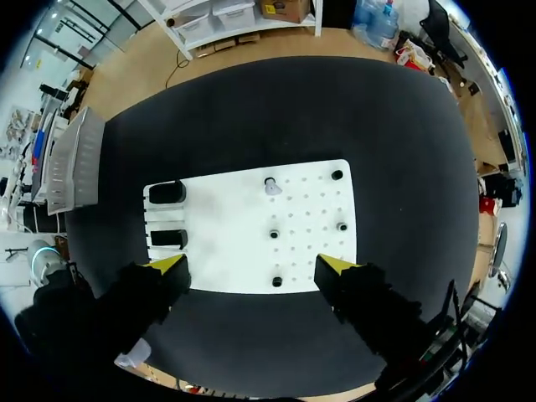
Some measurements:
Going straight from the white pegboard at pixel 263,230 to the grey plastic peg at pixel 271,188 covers 0.06 meters.
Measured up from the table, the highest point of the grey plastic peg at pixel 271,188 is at 0.04 meters.
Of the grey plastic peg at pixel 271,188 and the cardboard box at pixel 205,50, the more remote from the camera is the cardboard box.
